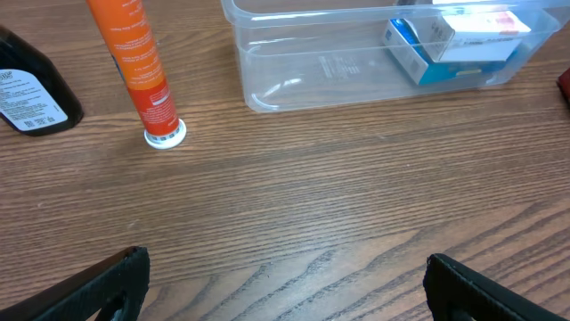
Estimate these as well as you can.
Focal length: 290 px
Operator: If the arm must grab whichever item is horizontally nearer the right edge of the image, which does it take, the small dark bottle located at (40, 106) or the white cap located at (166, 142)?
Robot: the white cap
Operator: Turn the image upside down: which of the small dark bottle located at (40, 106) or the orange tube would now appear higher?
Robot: the small dark bottle
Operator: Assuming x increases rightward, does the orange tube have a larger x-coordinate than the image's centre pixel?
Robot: no
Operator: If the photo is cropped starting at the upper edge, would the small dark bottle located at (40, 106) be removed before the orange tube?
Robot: no
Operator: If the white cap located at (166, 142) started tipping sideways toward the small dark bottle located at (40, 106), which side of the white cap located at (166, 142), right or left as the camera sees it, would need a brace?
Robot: left
